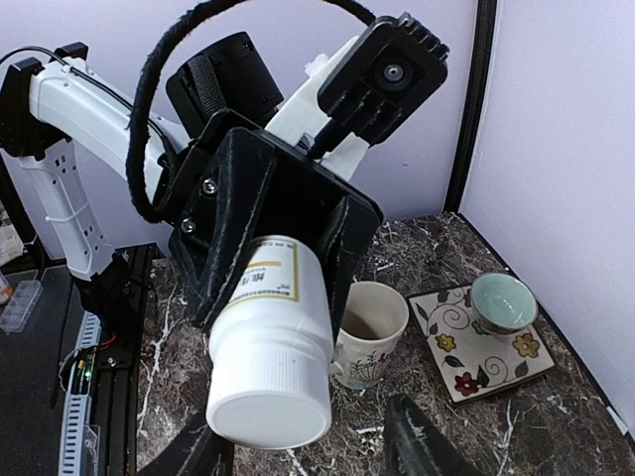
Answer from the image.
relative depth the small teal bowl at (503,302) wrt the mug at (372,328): 66mm
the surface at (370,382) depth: 425mm
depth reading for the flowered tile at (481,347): 473mm
